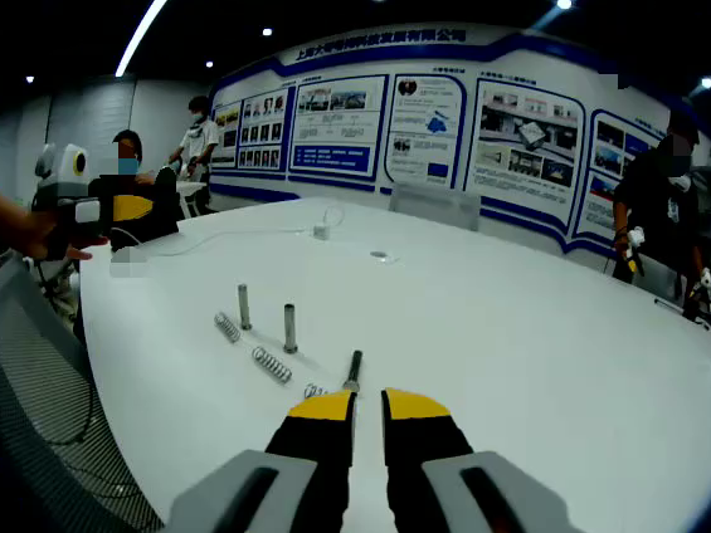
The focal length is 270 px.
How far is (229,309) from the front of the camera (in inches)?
14.02

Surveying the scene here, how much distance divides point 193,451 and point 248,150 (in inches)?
152.85

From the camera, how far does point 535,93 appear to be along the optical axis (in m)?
1.418

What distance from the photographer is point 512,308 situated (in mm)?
433

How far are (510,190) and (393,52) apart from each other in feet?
5.614

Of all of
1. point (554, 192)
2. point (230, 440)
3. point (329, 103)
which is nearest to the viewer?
point (230, 440)

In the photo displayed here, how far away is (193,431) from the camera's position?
0.545 ft

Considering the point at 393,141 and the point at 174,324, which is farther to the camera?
the point at 393,141

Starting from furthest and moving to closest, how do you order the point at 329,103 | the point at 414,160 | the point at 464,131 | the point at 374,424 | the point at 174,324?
1. the point at 329,103
2. the point at 414,160
3. the point at 464,131
4. the point at 174,324
5. the point at 374,424

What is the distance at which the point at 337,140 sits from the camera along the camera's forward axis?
2528 millimetres

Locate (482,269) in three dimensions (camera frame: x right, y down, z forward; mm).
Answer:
(319, 8, 615)

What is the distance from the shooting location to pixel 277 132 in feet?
9.608

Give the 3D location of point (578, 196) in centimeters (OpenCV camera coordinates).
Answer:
(174.6, -55.7, 149.1)

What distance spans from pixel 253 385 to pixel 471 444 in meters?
0.217

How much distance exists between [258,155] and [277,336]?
138.59 inches

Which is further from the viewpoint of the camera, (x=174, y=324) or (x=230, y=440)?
(x=174, y=324)

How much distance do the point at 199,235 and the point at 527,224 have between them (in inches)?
85.81

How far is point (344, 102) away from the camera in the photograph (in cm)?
235.5

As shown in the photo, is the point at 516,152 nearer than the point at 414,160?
Yes

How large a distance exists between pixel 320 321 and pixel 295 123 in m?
3.042

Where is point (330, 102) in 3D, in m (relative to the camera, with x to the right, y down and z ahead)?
(-0.289, -1.749, 2.437)

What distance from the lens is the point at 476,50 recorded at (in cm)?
153.7

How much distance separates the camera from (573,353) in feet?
0.975
